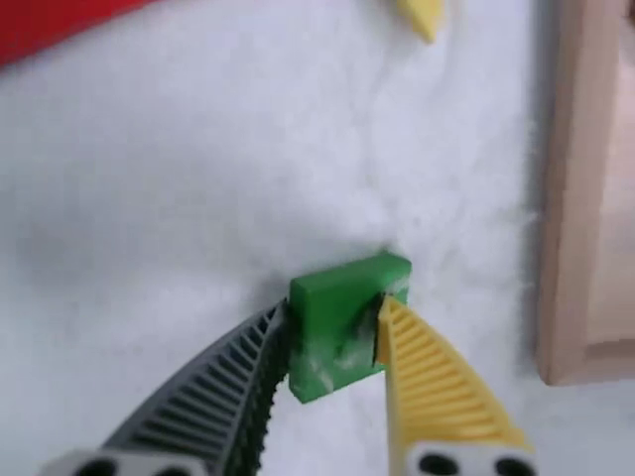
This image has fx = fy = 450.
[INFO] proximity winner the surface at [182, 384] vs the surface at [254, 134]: The surface at [182, 384]
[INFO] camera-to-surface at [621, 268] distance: 13.0 cm
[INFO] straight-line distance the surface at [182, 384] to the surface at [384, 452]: 9.8 cm
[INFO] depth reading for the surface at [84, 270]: 13.3 cm
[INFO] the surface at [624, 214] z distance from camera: 12.4 cm
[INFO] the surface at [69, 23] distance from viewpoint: 10.4 cm
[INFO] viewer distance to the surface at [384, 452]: 16.0 cm
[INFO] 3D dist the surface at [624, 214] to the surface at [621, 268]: 1.7 cm
